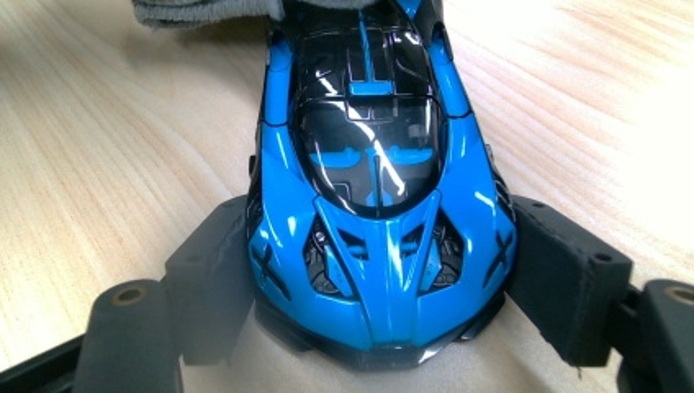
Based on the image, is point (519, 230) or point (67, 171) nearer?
point (519, 230)

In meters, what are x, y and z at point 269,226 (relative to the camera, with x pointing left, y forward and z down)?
(0.016, 0.075, 0.007)

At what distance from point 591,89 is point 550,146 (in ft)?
0.126

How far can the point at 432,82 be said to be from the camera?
90 millimetres

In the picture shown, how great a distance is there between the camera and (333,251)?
7.4 cm

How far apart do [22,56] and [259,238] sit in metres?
0.163

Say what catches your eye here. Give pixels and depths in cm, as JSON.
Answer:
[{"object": "blue toy car", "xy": [377, 172], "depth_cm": 8.1}]

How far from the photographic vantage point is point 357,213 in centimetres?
7.7

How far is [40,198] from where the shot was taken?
119 millimetres

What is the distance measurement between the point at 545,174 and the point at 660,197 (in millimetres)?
36

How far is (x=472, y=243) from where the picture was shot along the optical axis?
0.074 metres

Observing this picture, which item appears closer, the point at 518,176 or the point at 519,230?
the point at 519,230

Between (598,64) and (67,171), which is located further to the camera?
(598,64)

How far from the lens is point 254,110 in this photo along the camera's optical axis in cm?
13.7

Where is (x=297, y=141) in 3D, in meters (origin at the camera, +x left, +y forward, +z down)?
(0.012, 0.085, -0.013)

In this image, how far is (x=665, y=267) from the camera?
4.11 inches

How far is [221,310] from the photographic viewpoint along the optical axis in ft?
0.229

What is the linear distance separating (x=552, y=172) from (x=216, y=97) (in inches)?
5.03
